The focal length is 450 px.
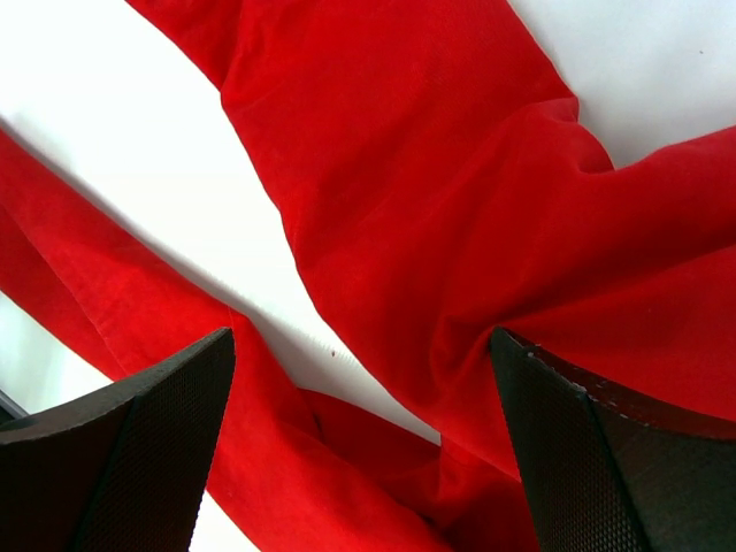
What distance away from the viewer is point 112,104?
1.017 ft

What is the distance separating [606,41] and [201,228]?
244 millimetres

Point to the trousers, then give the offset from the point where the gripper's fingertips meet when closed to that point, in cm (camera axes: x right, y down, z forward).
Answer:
[436, 207], offset (3.4, -5.2, 5.5)

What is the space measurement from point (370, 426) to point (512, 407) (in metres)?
0.140

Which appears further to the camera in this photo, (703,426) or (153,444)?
(153,444)

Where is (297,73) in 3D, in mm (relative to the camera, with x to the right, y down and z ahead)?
(-35, -105, 231)

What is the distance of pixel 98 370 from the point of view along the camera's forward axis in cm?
35.3

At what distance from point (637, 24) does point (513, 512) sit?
23.0 cm

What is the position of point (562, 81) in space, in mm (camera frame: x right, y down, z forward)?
(88, -87, 199)

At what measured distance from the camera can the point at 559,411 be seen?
0.098 meters

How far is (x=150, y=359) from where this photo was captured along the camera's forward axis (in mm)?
279

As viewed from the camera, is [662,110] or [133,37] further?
[133,37]

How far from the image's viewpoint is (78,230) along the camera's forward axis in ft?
0.982

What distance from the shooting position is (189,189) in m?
0.292

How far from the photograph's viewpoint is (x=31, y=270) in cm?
34.8

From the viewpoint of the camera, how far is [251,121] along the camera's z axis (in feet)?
0.804

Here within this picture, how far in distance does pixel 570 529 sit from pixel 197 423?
0.297 feet

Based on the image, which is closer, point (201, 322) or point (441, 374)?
point (441, 374)
